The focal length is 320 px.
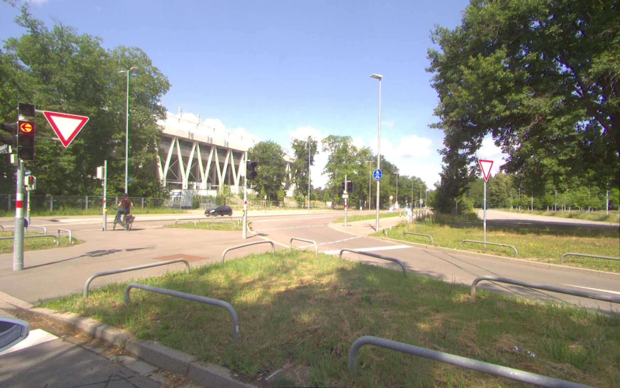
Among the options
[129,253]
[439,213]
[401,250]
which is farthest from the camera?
[439,213]

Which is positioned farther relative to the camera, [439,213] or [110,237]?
[439,213]

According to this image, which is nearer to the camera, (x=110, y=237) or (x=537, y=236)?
(x=110, y=237)

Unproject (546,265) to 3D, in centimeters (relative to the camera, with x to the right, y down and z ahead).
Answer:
(621, 167, 835)

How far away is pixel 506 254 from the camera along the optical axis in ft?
32.0

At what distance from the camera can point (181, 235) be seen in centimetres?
1345

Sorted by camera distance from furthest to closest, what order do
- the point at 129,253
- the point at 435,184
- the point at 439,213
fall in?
the point at 435,184, the point at 439,213, the point at 129,253

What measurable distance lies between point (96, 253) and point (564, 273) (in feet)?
40.4

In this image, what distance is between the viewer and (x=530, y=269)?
26.4 ft

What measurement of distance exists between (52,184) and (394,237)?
40.8 meters

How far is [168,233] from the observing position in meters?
14.3

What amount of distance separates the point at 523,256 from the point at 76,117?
41.0ft

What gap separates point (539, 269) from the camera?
809 centimetres

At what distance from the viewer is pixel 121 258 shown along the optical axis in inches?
329

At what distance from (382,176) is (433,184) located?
69.0ft

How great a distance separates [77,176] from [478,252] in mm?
45062

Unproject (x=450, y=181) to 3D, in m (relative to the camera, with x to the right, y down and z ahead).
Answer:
(13.90, -1.71, 31.36)

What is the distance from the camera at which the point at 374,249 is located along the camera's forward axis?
11.0m

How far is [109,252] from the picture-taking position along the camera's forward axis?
360 inches

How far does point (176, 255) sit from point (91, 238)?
19.4 feet

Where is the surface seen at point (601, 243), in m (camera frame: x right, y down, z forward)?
(11.48, 1.66, 12.49)

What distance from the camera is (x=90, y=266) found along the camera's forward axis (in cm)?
729

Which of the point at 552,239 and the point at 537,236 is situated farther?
the point at 537,236
